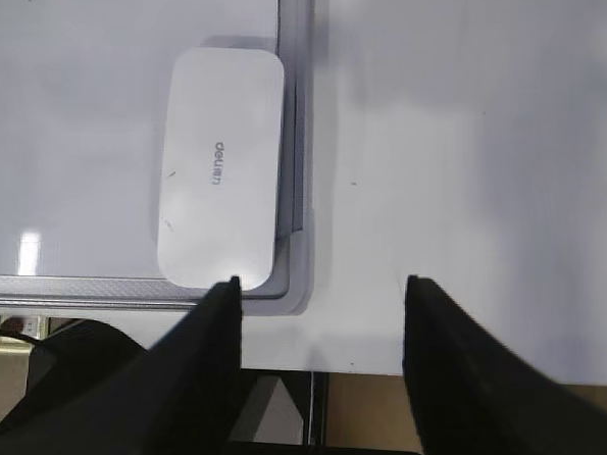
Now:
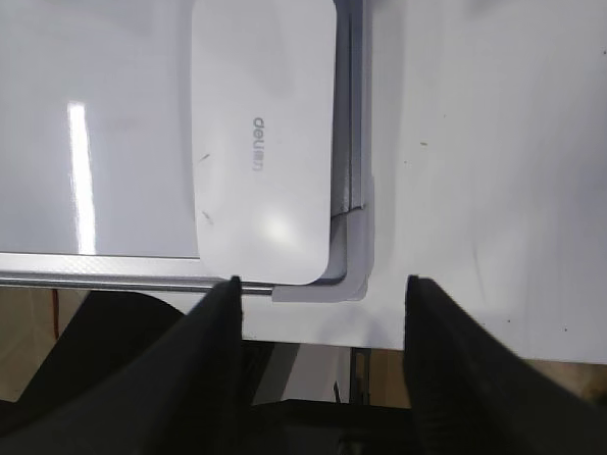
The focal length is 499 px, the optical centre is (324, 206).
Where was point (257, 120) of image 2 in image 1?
[219, 144]
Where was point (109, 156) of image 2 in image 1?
[83, 185]
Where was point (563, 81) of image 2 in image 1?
[459, 138]
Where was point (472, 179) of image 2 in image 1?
[394, 213]
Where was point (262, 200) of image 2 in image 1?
[218, 211]
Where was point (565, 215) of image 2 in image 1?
[470, 245]
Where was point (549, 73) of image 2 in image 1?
[448, 132]
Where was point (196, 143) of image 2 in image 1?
[165, 162]
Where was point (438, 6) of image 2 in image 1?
[363, 80]
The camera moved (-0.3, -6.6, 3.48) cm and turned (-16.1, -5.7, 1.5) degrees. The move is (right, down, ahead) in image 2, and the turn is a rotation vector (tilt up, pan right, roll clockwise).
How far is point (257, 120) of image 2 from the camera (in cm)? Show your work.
Match in image 1: (219, 144)
Lens distortion: small
Without the rotation = (219, 144) rotated by (16.1, 5.7, -1.5) degrees = (261, -3)
Shift in y = -3 − 120 = -123 px
Pixels from centre = -3 − 206 = -209 px
Depth = (focal length × move down − pixels from centre × move ahead) ÷ shift = (499 × (-6.6) − (-209) × 3.48) ÷ (-123) = (-3293.4 − (-727.32)) ÷ (-123) = -2566.08 ÷ (-123) = 20.9 cm
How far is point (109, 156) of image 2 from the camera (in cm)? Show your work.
Match in image 1: (83, 185)
Lens distortion: small
Without the rotation = (83, 185) rotated by (16.1, 5.7, -1.5) degrees = (129, 49)
Shift in y = 49 − 156 = -107 px
Pixels from centre = 49 − 206 = -157 px
Depth = (focal length × move down − pixels from centre × move ahead) ÷ shift = (499 × (-6.6) − (-157) × 3.48) ÷ (-107) = (-3293.4 − (-546.36)) ÷ (-107) = -2747.04 ÷ (-107) = 25.7 cm
